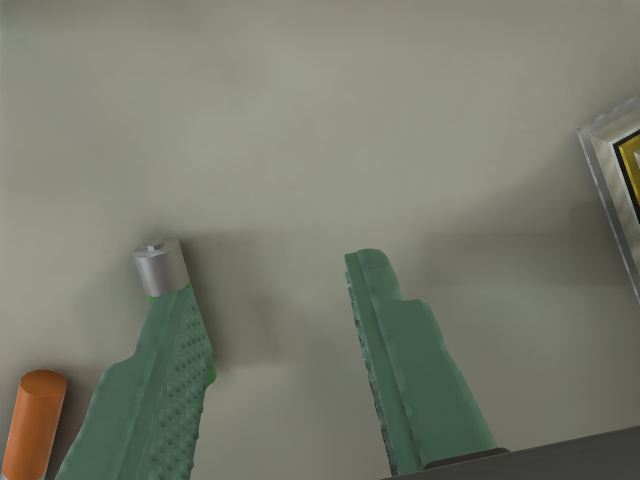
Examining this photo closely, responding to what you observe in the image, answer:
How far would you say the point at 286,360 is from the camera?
8.06 inches

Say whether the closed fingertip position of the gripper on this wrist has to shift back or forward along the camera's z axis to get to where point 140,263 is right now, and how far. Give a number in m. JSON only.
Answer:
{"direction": "forward", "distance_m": 0.020}

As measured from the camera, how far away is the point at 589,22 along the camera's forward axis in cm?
17.3

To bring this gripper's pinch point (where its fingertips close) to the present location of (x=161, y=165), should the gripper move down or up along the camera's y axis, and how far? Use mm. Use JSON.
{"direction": "up", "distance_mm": 38}

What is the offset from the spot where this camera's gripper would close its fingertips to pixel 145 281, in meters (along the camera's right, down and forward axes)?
(-0.041, -0.004, 0.023)

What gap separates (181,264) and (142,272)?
1.1 centimetres

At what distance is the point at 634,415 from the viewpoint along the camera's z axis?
0.235 metres

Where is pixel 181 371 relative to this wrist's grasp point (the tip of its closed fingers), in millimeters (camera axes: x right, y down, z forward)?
(-18, 11, -28)

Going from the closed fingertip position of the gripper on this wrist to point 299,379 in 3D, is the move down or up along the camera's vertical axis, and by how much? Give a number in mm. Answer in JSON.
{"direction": "down", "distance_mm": 33}

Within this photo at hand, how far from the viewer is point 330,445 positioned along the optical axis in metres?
0.222

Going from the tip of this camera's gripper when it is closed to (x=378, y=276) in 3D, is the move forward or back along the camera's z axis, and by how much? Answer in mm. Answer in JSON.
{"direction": "back", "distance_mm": 20}

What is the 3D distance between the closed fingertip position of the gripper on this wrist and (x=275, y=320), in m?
0.048

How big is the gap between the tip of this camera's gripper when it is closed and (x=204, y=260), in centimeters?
4.5

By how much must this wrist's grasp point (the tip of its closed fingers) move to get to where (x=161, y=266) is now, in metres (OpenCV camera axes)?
(-0.035, -0.009, 0.020)

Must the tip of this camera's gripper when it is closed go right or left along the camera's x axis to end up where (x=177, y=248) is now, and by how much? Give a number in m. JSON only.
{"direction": "left", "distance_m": 0.031}

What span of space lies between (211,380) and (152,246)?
50 millimetres

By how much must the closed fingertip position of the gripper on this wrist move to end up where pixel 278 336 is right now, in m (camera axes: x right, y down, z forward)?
(-0.003, 0.017, 0.049)

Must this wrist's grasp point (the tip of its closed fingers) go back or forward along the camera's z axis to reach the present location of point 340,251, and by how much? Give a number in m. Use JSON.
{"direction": "forward", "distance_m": 0.040}

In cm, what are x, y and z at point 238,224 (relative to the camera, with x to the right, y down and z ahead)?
(-2.6, -0.5, 18.3)

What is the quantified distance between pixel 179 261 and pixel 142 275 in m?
0.011
